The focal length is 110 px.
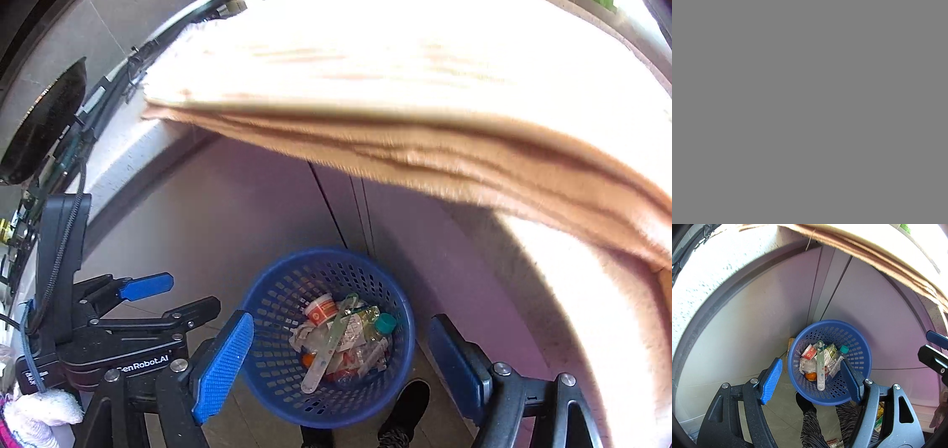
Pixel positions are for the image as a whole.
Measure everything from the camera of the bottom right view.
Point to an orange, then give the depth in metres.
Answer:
(811, 376), 0.445 metres

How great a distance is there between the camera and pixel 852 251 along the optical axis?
0.087 meters

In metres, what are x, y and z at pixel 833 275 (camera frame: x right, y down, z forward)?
(0.065, -0.165, 0.268)

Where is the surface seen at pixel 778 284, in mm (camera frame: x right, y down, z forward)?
(-58, -87, 173)

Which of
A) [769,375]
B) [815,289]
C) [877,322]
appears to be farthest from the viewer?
[815,289]

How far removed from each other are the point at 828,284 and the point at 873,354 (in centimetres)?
32.8

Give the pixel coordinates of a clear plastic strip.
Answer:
(820, 366)

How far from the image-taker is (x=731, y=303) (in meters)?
0.116

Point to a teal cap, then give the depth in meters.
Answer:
(844,348), 0.403 meters

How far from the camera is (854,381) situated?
0.074 meters

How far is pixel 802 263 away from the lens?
0.171 m

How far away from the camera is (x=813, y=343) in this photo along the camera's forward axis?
484mm

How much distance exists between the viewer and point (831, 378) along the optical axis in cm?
45.7

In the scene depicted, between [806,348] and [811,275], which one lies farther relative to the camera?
[806,348]

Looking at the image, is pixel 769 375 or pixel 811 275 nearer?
pixel 769 375

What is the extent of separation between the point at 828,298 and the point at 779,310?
0.195 m

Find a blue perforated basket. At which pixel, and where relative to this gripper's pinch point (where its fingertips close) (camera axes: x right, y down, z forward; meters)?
(858,344), offset (0.163, 0.006, 0.205)

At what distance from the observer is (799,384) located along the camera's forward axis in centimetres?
27.6

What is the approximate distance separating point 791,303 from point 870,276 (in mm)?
208

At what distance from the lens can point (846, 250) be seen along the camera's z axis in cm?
8.7

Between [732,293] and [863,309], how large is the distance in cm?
30.8
